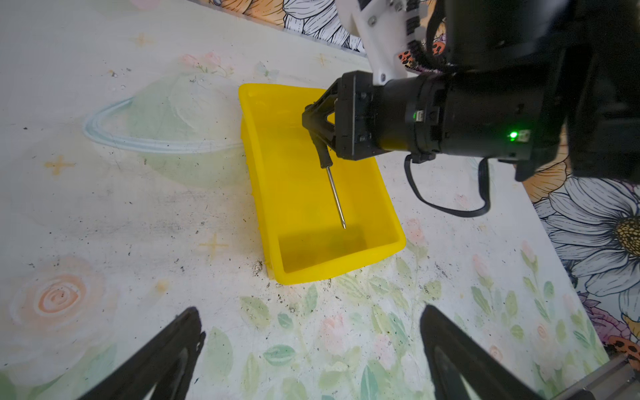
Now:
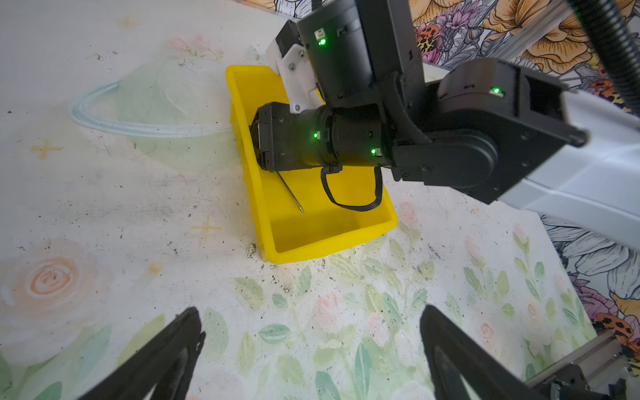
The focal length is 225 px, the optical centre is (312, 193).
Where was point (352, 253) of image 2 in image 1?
[359, 272]
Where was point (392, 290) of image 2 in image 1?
[398, 310]
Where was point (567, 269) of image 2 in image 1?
[577, 289]
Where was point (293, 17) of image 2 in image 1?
[301, 34]
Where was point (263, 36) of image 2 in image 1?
[272, 52]
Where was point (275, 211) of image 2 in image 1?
[283, 227]
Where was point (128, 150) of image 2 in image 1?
[138, 166]
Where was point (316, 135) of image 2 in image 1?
moved
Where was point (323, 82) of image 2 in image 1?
moved
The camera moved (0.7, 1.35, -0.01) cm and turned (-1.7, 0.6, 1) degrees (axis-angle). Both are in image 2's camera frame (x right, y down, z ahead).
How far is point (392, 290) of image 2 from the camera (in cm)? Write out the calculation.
Match in image 1: (398, 310)
Lens distortion: small, but non-square pixels can throw off triangulation
Depth ≈ 34.3 cm
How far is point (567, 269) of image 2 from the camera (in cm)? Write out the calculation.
Match in image 1: (577, 289)
Lens distortion: small
With the camera's turn undone = (577, 289) rotated by (1.7, -0.6, -1) degrees = (570, 276)
Parallax in y = 276 - 269 = 7 px, too small to triangulate
Depth ≈ 58.7 cm
